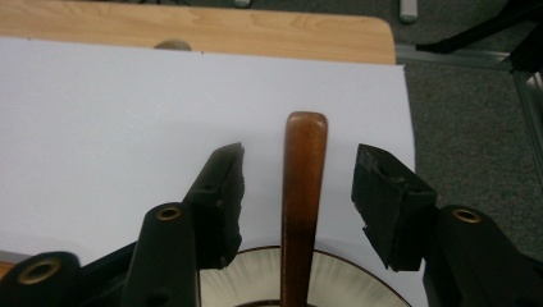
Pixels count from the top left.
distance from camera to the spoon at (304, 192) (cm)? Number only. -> 9
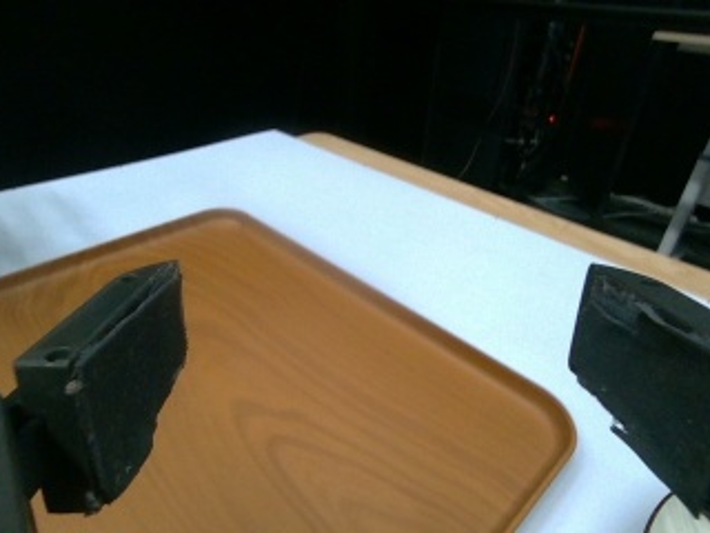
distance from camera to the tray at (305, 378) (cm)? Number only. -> 31
